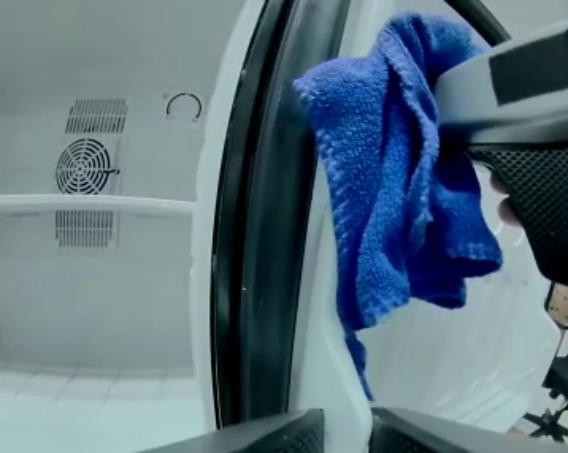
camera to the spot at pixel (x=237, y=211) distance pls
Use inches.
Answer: roughly 4.6 inches
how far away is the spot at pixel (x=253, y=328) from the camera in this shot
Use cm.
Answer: roughly 10.8 centimeters
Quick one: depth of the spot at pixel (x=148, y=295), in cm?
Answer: roughly 32.5 centimeters
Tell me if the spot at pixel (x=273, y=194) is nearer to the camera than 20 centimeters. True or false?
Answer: true
